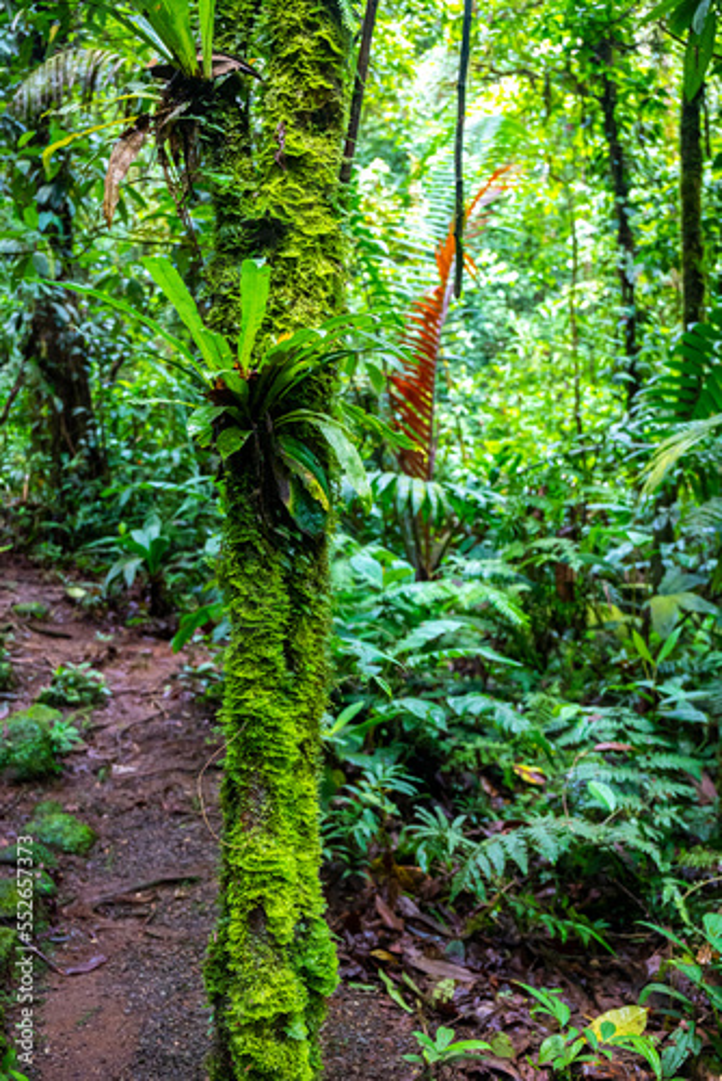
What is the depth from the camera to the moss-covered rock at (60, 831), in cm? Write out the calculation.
Edge pixels: (35, 809), (91, 847)
True span parallel to the image plane: about 25.4 cm
Apparent span = sqrt((91 - 35)^2 + (847 - 809)^2) = 68 px
Focal length: about 740 px
Distance = focal length * true span / apparent span = 740 * 25.4 / 68 = 276.4 cm
